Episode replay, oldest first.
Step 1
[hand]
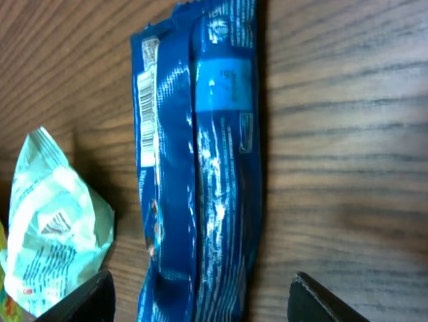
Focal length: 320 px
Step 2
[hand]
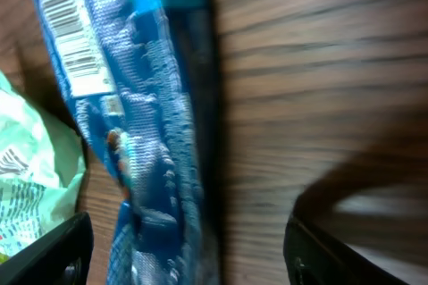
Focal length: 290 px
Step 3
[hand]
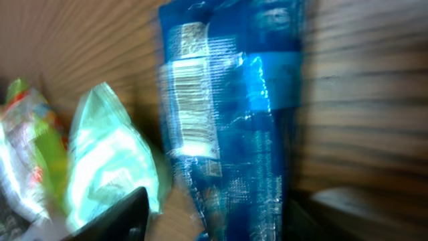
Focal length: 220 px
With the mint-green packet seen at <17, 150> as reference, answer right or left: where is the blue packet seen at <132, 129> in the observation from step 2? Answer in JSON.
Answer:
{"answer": "right"}
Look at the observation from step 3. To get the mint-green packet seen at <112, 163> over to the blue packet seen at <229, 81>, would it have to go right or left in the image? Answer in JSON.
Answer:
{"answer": "right"}
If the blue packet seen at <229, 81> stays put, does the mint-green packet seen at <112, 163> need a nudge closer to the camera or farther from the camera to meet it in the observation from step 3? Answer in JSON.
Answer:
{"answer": "closer"}
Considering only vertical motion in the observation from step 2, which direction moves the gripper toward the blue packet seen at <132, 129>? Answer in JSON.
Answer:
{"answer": "up"}
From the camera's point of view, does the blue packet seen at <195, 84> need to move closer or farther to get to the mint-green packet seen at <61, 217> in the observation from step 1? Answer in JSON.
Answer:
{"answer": "farther"}
